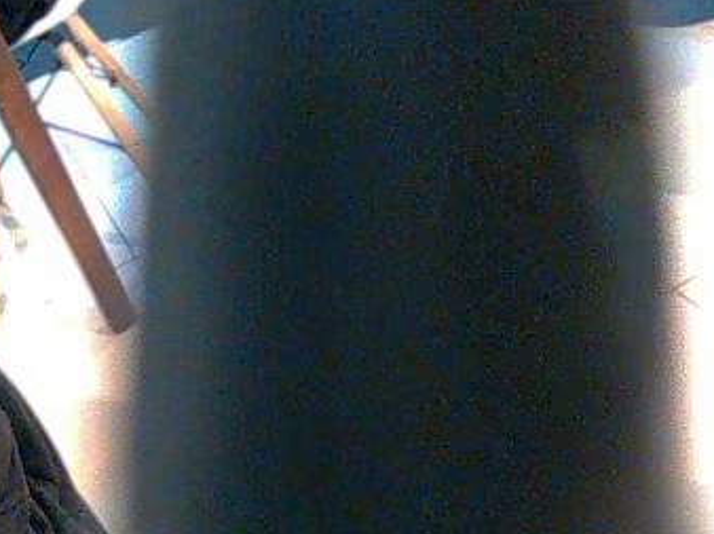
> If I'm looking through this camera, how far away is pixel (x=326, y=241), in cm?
About 11 centimetres.
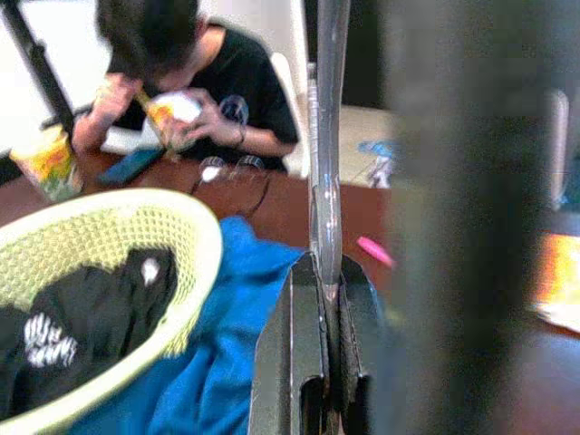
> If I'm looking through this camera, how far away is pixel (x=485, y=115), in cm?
About 5 centimetres.
